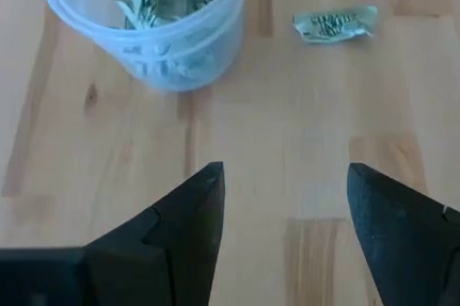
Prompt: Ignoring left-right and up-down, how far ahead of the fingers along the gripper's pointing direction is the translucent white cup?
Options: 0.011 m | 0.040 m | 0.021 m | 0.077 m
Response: 0.077 m

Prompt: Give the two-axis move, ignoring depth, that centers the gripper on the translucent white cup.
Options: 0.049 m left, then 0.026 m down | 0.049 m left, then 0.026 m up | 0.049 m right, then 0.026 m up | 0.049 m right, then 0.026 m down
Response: 0.049 m left, then 0.026 m up

